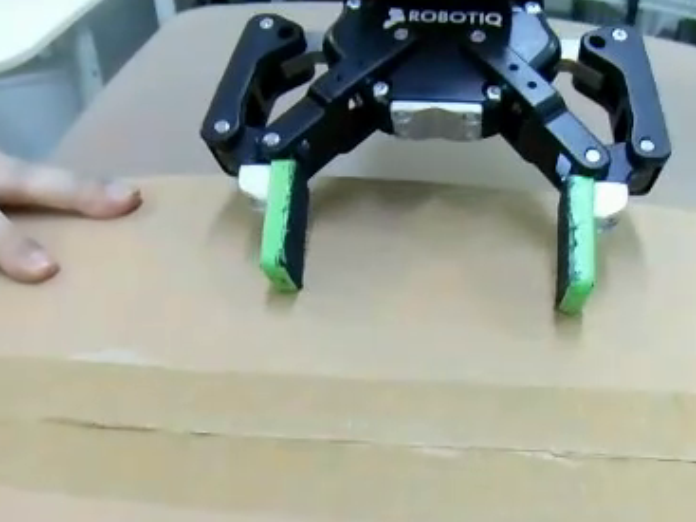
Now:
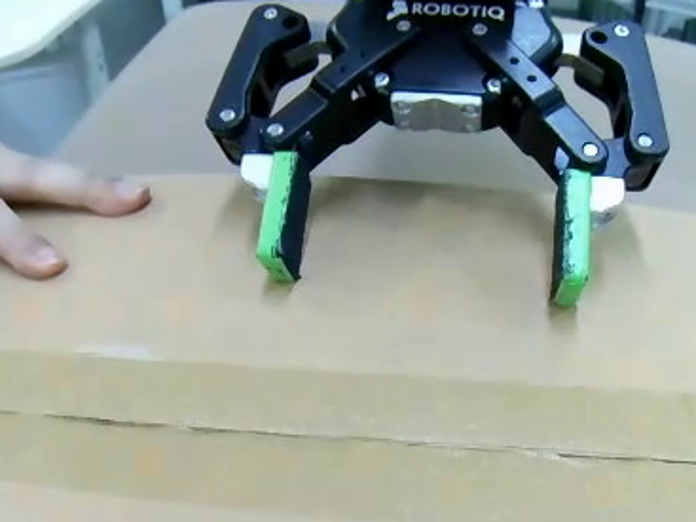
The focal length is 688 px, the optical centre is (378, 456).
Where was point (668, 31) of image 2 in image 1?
[661, 32]
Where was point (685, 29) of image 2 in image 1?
[678, 30]
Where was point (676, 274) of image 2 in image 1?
[670, 271]
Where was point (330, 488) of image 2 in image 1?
[325, 488]
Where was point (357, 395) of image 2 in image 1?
[351, 395]
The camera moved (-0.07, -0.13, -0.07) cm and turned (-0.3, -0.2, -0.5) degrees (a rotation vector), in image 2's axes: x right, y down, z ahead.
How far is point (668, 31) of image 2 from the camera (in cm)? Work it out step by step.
In image 1: (661, 32)
Lens distortion: too large to triangulate
Depth by eye ≈ 124.6 cm
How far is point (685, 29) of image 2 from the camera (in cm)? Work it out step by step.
In image 1: (678, 30)
Lens distortion: too large to triangulate
Depth by eye ≈ 124.4 cm
